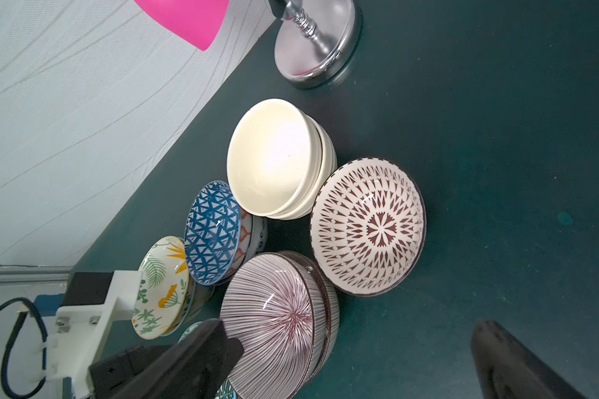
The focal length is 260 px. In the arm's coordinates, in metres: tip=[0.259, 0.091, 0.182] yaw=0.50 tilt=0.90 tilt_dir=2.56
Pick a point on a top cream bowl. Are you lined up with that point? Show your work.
Top cream bowl: at (274, 156)
Going straight down, the gripper lands at: (437, 303)
Offset right in the image ≈ -0.163 m
Offset up in the image ≈ 0.150 m
Image right, in the arm's axes = (cos(yaw), sin(yaw)) = (cos(0.50), sin(0.50)) = (0.878, 0.479)
Image up, in the arm's axes = (-sin(yaw), cos(yaw)) = (-0.479, 0.878)
Move = offset right × image right + offset up × image up = -0.163 × (0.878, 0.479) + 0.150 × (-0.479, 0.878) = (-0.215, 0.054) m
Target = tip + move = (0.259, 0.091) + (-0.215, 0.054) = (0.044, 0.145) m
Length of the move = √((-0.215)² + 0.054²) = 0.222 m
Lined up (within 0.02 m)? 0.222 ≥ 0.02, so no
